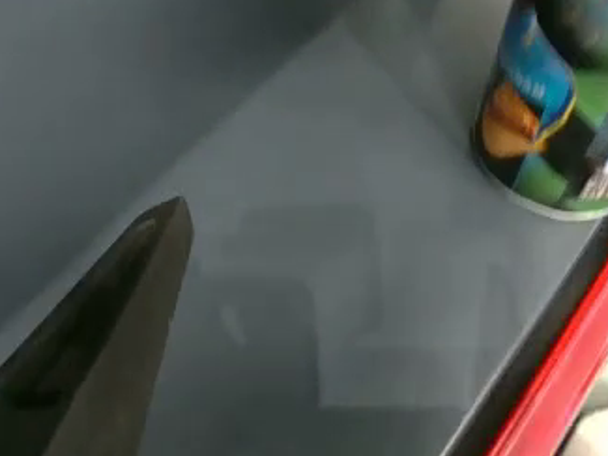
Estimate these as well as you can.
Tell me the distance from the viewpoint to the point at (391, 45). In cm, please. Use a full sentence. The camera sees the point at (391, 45) at a depth of 25.4 centimetres.
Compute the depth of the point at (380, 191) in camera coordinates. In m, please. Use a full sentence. From the viewpoint of this photo, the point at (380, 191) is 0.222 metres away.
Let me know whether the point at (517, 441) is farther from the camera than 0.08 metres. yes
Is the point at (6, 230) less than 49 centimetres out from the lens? yes
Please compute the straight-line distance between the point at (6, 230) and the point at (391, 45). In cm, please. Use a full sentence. The estimated distance from the point at (391, 45) to the point at (6, 230) is 16.4 centimetres.
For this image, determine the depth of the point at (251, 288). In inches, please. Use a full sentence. Relative to the camera, the point at (251, 288) sits at a depth of 8.3 inches.
